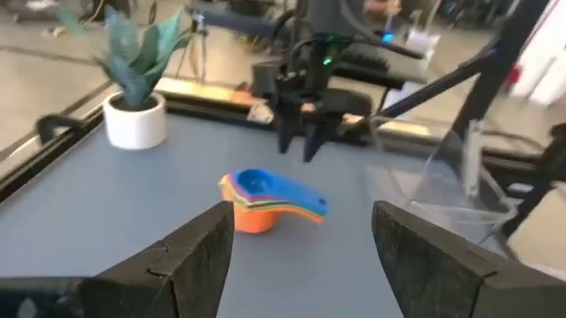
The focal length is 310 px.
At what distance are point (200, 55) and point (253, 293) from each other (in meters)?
1.047

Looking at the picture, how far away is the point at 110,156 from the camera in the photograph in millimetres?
509

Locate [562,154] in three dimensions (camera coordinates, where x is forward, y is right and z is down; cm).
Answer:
(65.2, 58.1, -0.9)

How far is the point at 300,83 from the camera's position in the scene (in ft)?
1.278

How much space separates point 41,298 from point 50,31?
4397mm

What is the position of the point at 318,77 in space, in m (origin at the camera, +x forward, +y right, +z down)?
(0.382, 0.044, -0.100)

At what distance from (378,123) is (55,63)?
10.264ft

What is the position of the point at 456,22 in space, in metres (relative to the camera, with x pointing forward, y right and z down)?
(4.382, 2.428, -1.918)

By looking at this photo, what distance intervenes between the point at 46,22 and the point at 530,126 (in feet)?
17.636

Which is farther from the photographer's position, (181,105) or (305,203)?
(181,105)

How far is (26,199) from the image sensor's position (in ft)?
1.340

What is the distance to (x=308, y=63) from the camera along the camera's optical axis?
373 mm

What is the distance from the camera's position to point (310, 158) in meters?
0.417

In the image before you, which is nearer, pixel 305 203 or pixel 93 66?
pixel 305 203

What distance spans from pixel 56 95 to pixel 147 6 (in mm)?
2647

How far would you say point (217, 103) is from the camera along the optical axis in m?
0.697

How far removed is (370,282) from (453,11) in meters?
5.001

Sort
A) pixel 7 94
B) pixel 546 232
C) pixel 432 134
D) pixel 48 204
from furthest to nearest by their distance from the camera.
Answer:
1. pixel 7 94
2. pixel 546 232
3. pixel 432 134
4. pixel 48 204

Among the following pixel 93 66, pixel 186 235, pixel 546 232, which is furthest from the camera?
pixel 93 66

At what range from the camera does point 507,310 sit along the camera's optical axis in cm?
5.3

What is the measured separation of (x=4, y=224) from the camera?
37.2cm

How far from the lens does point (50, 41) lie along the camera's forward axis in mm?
3082
